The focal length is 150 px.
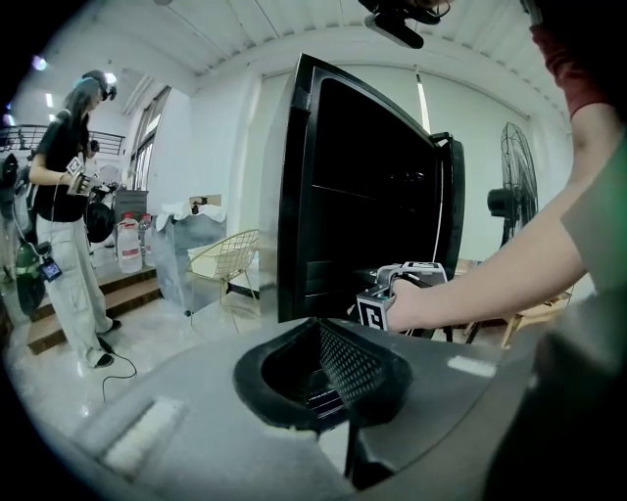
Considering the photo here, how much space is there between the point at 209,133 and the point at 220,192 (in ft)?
2.581

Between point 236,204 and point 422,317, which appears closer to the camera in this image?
point 422,317

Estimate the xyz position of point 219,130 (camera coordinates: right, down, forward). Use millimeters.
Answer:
(-1016, -1239, 1161)

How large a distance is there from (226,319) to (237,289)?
43.1cm

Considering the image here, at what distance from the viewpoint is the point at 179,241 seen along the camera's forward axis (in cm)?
84.2

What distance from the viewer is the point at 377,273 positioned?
9.25 inches

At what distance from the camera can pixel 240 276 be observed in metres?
1.394

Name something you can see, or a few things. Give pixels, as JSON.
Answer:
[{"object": "standing fan", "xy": [508, 195]}, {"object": "wire chair", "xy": [230, 259]}]

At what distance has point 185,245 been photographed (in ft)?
2.939

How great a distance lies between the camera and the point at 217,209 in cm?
112.7

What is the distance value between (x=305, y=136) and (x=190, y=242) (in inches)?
48.92

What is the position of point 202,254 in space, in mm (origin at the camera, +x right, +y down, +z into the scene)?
(-609, 44, 681)

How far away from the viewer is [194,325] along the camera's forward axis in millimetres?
875

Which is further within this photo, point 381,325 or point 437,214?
point 437,214

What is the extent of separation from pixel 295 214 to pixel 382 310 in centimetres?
15.4

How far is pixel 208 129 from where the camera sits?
119.1cm

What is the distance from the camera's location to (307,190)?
15.0cm

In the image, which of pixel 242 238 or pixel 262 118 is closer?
pixel 242 238
